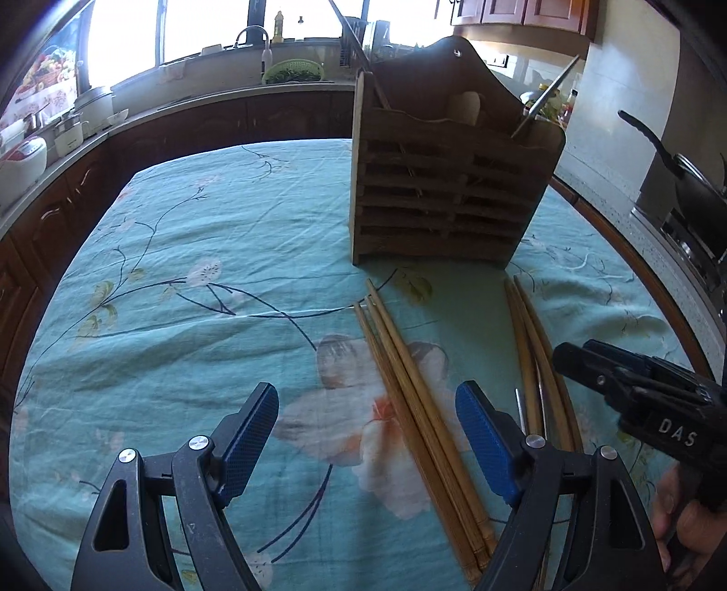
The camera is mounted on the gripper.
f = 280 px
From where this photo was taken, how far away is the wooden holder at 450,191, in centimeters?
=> 17 cm
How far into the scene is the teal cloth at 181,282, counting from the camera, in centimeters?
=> 18 cm
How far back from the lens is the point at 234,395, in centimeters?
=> 13 cm
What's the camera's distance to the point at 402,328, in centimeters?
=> 18 cm
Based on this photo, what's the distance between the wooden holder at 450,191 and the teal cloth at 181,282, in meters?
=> 0.21 m
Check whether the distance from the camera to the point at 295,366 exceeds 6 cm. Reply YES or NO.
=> YES
